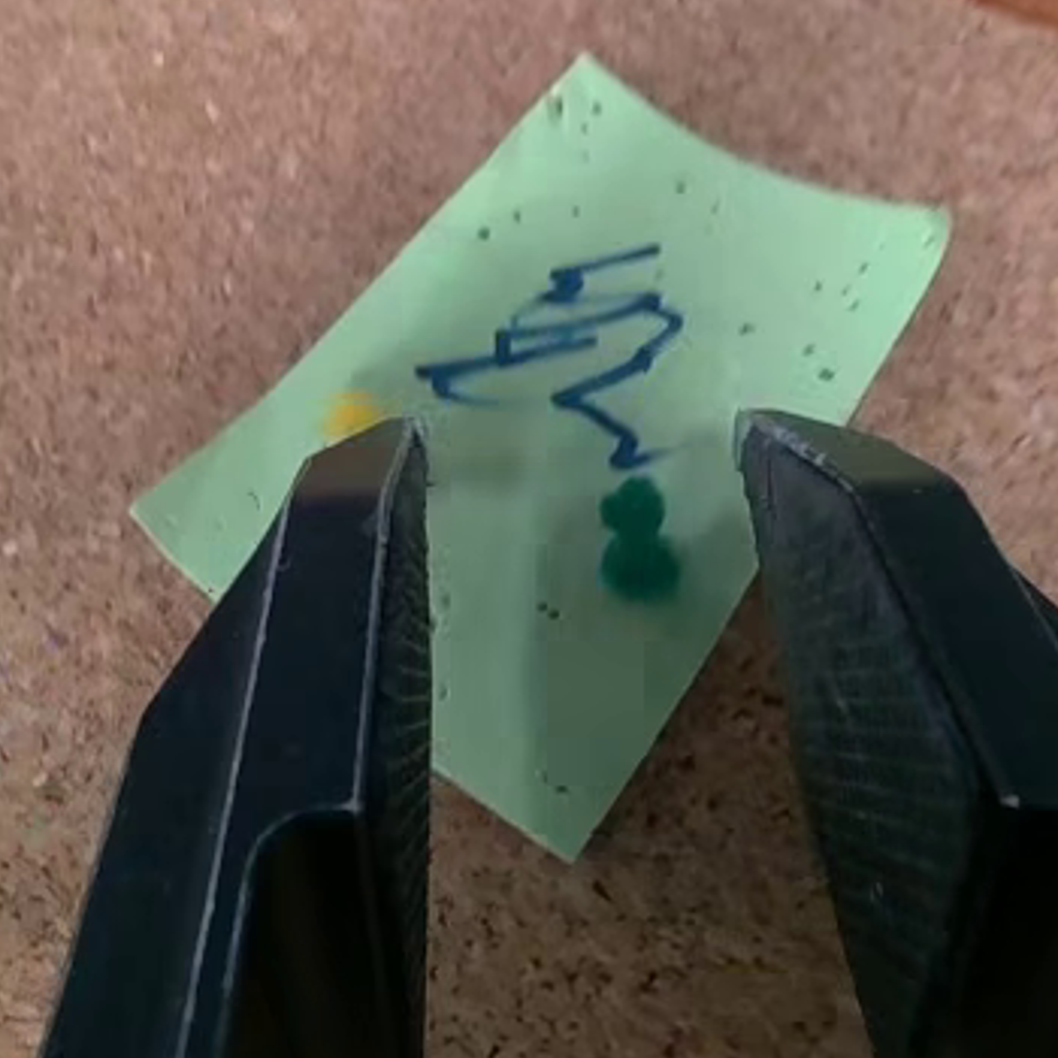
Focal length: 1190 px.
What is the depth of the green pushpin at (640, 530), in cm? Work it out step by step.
True size ≈ 1.3 cm
Edge pixels: (640, 479), (640, 600)
Size in the image = 600 - 479 = 121 px
Depth = focal length × true size / size in the image = 1190 × 1.3 / 121 = 12.8 cm
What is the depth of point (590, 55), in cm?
15.9
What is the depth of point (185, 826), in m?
0.060
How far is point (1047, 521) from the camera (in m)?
0.124
